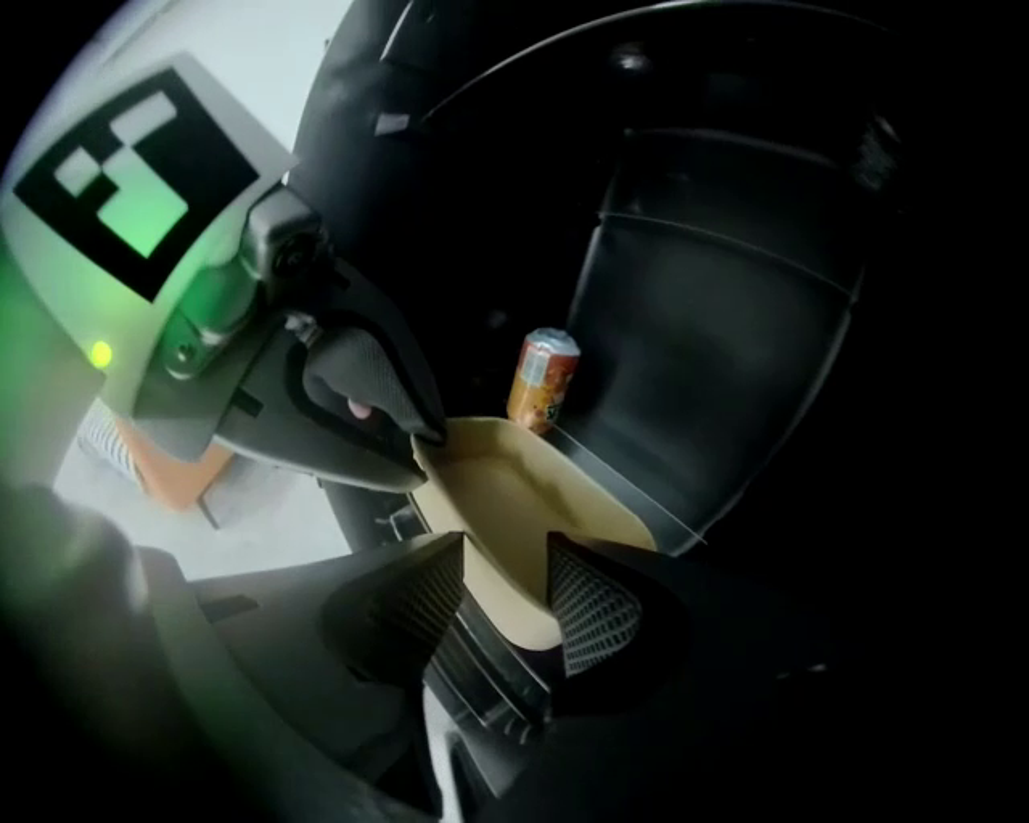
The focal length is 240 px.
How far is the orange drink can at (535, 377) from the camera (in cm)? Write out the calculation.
Actual size ≈ 5.9 cm
Edge pixels: (517, 371), (567, 388)
Size in pixels = √((567 - 517)² + (388 - 371)²) = 53 px
Distance from the camera = focal length × actual size / size in pixels = 240 × 5.9 / 53 = 26.7 cm
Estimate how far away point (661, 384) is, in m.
0.25
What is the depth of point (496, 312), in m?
0.26
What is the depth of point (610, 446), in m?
0.31
